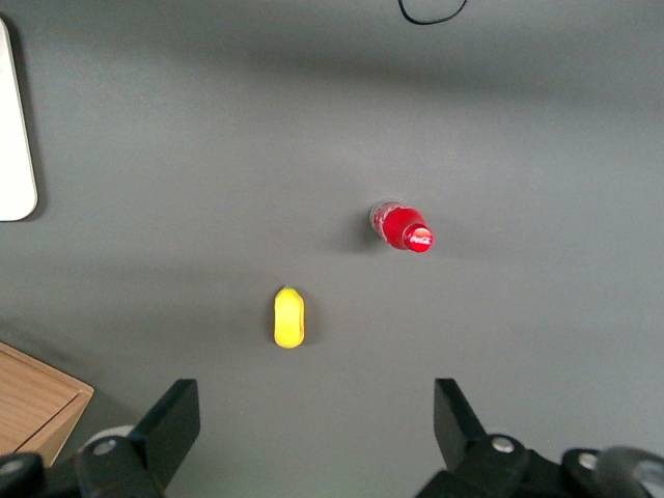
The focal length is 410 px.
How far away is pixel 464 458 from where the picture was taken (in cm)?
10.6

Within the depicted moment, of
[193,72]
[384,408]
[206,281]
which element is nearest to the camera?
[193,72]

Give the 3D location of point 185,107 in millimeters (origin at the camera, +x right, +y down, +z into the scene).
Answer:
(-206, -186, 556)

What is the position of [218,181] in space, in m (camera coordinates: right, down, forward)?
(-0.168, -0.091, 0.576)

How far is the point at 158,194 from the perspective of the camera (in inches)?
22.59

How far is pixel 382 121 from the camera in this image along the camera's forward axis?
0.580m

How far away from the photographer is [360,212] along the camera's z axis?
0.599 m

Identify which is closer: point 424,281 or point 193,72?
point 193,72

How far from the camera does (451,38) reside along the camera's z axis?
0.564 m

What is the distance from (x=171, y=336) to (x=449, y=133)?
50.6cm

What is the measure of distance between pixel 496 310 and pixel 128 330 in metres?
0.558

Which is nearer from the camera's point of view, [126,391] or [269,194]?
[269,194]

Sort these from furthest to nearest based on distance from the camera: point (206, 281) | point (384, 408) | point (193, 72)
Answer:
1. point (384, 408)
2. point (206, 281)
3. point (193, 72)

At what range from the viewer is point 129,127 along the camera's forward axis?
555 mm

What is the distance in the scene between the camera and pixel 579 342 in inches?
26.36

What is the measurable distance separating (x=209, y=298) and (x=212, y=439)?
238 millimetres

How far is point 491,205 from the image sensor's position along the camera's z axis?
0.610 meters

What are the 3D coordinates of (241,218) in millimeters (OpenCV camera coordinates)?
(-139, -39, 588)

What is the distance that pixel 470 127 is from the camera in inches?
23.21

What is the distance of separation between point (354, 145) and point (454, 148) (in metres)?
0.146

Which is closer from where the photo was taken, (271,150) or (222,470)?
(271,150)

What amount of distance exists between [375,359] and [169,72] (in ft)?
1.657

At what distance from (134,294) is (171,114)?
0.261 m
